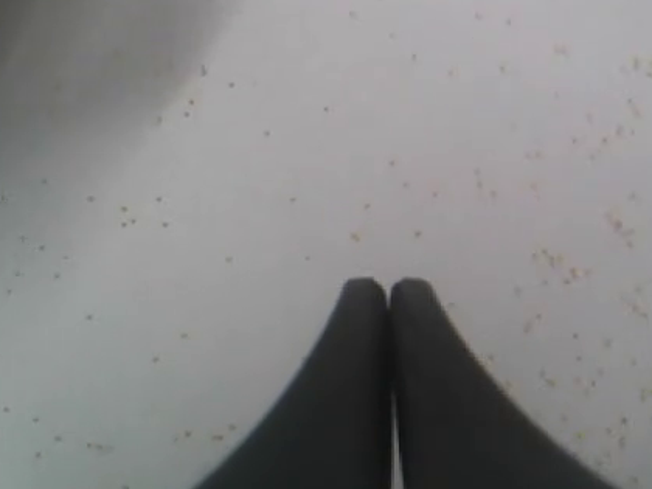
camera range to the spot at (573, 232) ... 0.22 m
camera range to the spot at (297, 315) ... 0.23 m
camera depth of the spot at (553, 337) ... 0.22 m
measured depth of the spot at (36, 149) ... 0.25 m
